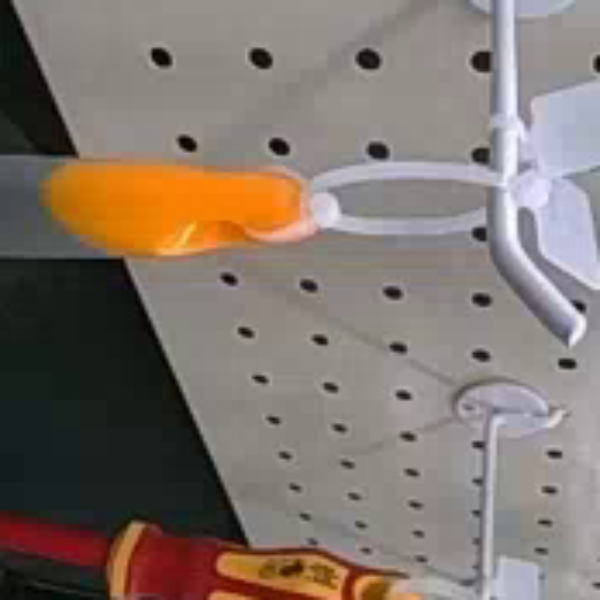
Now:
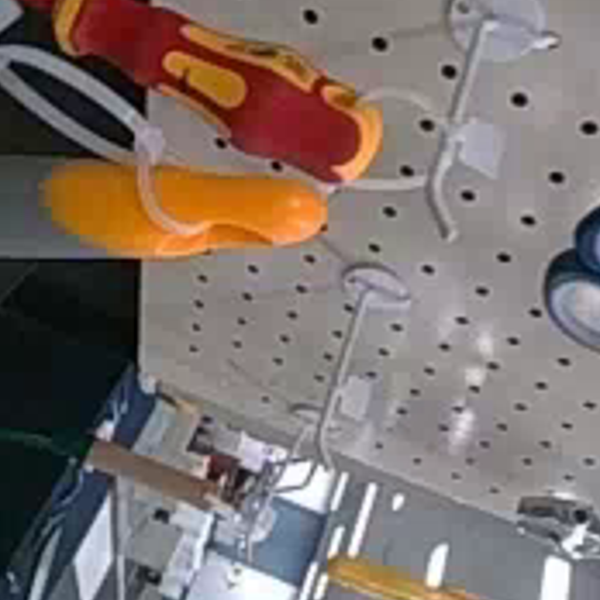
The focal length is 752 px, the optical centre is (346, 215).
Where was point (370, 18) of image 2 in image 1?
[391, 421]
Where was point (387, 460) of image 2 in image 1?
out of view
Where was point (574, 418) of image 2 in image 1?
out of view
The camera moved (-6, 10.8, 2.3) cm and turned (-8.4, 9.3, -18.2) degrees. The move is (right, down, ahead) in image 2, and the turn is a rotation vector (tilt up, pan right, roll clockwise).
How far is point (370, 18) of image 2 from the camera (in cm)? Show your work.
Same point in image 1: (391, 421)
Lens distortion: small
Without the rotation = (391, 421) rotated by (8.4, -9.3, 18.2) degrees = (223, 294)
Disparity in y = 294 - 18 = 276 px
Pixels from centre = 294 - 215 = 79 px
Depth = (focal length × move down - pixels from centre × move ahead) / disparity = (752 × 10.8 - 79 × 2.3) / 276 = (8121.6 - 181.7) / 276 = 7939.9 / 276 = 28.8 cm
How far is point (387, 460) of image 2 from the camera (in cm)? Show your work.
Same point in image 1: out of view, so can't triangulate
Estimated depth ≈ 54.5 cm
